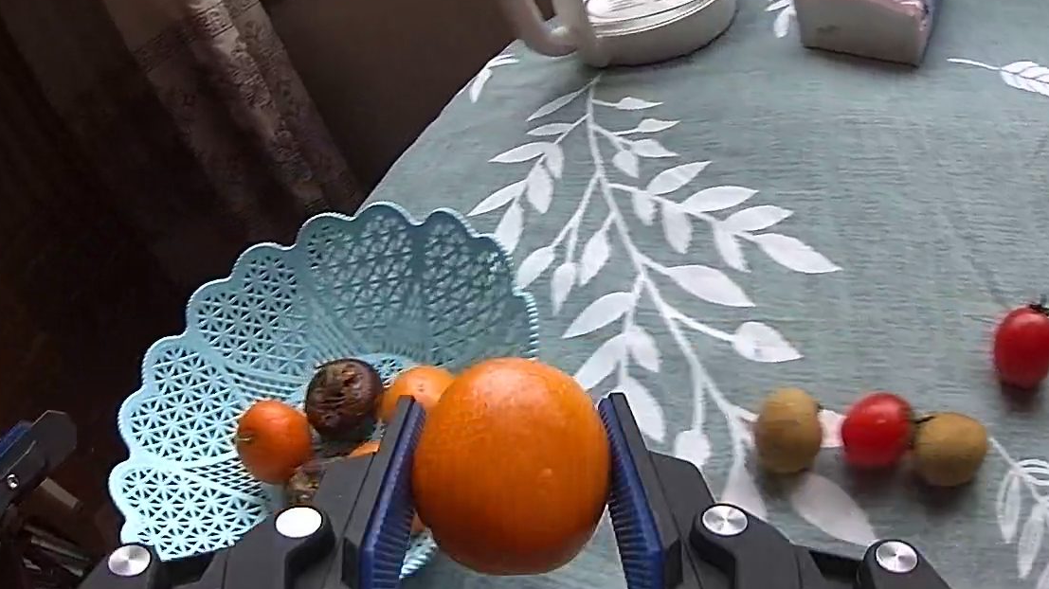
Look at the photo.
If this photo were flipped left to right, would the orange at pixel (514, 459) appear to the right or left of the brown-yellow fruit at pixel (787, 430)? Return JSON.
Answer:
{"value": "right"}
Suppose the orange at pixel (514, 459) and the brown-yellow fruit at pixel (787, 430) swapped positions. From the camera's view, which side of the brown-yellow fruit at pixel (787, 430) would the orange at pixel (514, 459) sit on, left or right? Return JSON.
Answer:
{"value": "right"}
